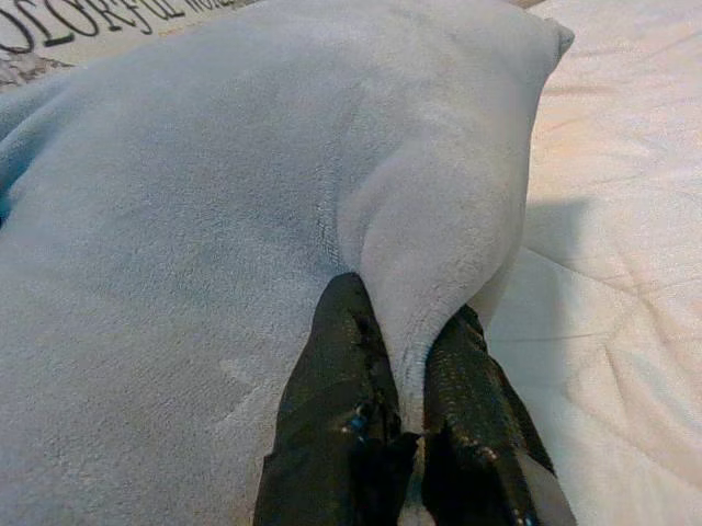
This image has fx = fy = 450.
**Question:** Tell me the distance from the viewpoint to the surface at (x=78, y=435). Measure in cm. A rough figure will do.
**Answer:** 8 cm

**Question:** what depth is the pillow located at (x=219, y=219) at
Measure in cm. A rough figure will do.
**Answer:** 11 cm

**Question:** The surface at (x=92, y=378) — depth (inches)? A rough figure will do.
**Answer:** 4 in

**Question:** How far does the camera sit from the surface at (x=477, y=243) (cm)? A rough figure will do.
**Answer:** 8 cm

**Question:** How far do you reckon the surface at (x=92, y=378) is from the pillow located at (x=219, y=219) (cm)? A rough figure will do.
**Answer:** 5 cm

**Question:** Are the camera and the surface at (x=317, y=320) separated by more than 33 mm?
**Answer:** Yes

